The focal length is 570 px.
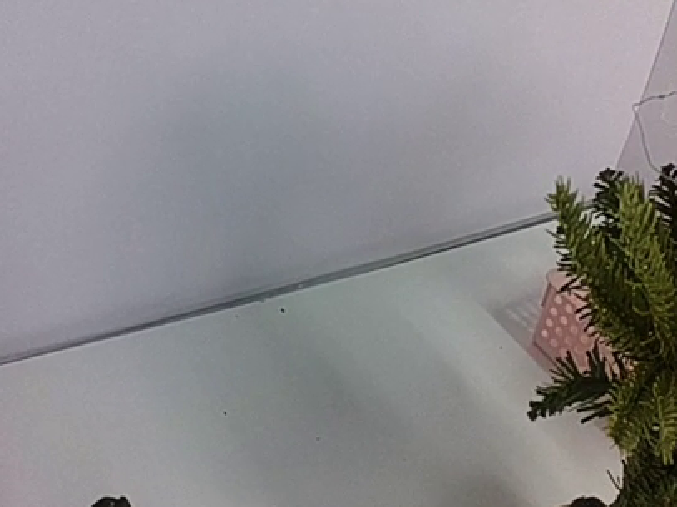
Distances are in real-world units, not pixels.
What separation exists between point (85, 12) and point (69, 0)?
0.051 feet

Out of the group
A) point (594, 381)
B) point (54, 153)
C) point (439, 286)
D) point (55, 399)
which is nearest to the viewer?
point (594, 381)

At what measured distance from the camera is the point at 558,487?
1.400 ft

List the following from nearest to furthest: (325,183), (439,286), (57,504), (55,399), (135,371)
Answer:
(57,504), (55,399), (135,371), (325,183), (439,286)

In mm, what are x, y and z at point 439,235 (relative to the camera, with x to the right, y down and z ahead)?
(129, -23, 717)

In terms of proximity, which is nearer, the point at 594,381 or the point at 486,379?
the point at 594,381

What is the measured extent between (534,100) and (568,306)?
0.946ft

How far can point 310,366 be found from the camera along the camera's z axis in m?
0.514

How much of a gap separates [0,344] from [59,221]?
5.65 inches

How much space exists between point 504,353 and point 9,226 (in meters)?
0.477

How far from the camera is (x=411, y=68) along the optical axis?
53.8 centimetres

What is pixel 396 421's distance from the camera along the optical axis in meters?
0.472

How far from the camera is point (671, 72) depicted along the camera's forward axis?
749 millimetres

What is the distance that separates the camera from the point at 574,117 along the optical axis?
0.732m

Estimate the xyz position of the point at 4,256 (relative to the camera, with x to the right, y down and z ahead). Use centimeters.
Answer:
(-28.2, 0.4, 42.3)

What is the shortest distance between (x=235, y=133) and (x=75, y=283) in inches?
7.79

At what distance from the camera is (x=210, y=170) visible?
0.487 meters

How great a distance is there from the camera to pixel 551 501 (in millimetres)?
417

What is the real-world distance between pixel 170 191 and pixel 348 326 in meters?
0.218

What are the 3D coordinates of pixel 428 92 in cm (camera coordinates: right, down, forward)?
(9.3, -16.7, 56.7)

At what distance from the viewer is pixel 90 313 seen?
1.653 feet

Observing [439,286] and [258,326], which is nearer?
[258,326]

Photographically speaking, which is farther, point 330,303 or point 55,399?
point 330,303
